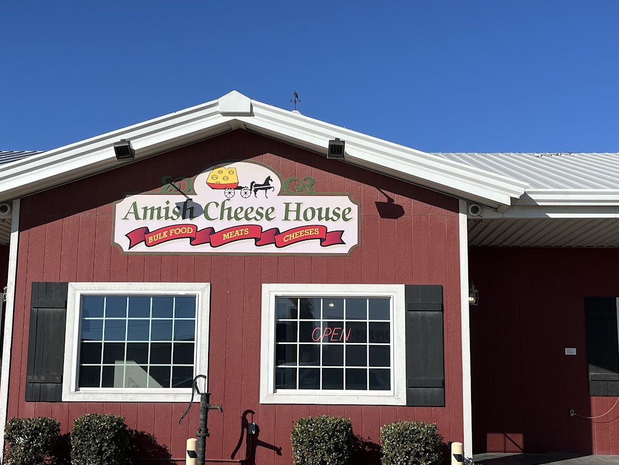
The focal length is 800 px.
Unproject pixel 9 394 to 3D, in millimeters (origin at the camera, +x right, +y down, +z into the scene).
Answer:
(-3796, 2047, 10109)

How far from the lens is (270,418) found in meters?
9.98

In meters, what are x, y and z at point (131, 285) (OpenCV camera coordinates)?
(-2.29, 0.68, 10.24)

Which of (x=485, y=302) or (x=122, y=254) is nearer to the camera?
(x=122, y=254)

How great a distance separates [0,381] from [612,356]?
8854 mm

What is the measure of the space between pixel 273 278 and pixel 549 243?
180 inches

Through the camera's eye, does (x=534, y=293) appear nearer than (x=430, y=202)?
No

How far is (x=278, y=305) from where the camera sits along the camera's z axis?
1018cm

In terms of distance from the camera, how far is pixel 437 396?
9918 mm

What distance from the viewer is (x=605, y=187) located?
10.3 m

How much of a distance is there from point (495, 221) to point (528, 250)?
1.88 meters

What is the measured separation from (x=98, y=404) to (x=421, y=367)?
161 inches

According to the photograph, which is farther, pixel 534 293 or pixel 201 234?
pixel 534 293

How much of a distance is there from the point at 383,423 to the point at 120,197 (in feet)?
14.6

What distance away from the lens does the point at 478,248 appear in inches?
491

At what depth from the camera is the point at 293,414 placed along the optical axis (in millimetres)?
9968

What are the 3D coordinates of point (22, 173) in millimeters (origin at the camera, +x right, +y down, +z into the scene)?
(-3631, -747, 10110)

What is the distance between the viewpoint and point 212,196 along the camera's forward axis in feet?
34.2

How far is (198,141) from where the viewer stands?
10.5 m

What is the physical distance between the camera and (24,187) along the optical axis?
10.2 meters

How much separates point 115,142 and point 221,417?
3719 mm
